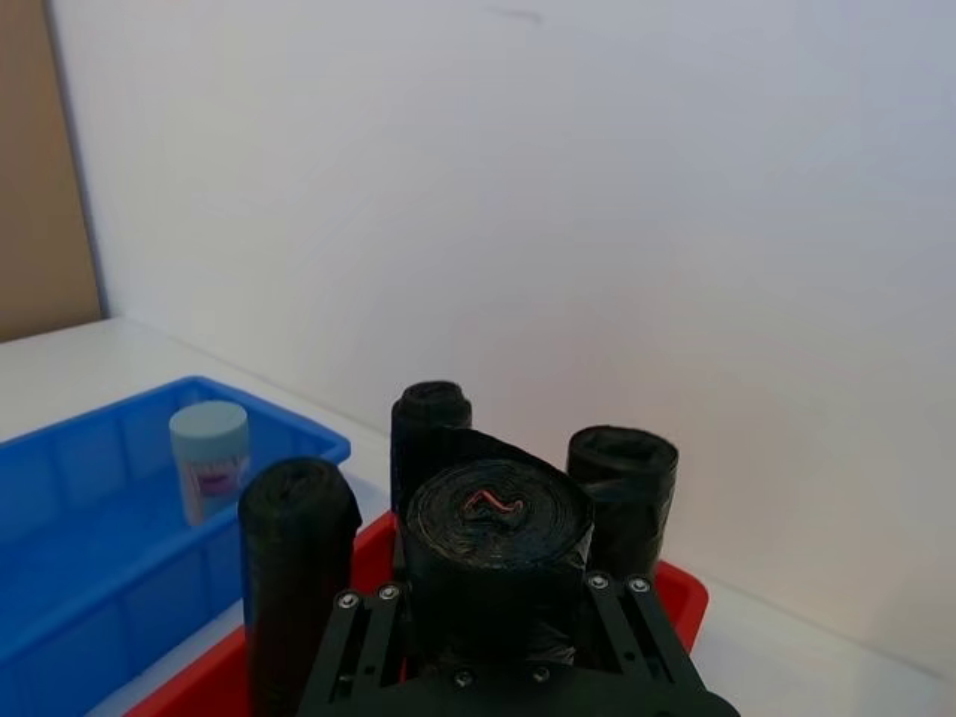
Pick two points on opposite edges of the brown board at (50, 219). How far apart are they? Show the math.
Actual size ≈ 33.8 cm
Opposite edges: (50, 35), (50, 329)
Apparent size = 329 - 35 = 294 px
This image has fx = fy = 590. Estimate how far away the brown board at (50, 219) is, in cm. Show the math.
Distance from the camera = focal length × actual size / apparent size = 590 × 33.8 / 294 = 67.8 cm
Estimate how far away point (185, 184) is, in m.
0.609
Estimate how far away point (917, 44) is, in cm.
26.9
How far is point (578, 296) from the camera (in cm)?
40.2
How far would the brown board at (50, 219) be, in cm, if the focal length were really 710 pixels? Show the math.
Distance from the camera = focal length × actual size / apparent size = 710 × 33.8 / 294 = 81.6 cm
